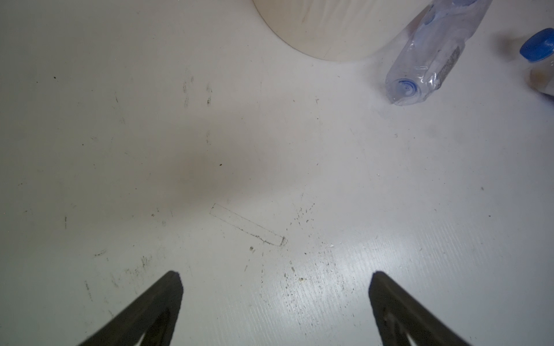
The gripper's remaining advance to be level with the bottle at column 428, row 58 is 167 millimetres.
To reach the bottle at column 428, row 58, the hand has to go right.
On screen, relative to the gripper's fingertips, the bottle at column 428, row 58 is higher.
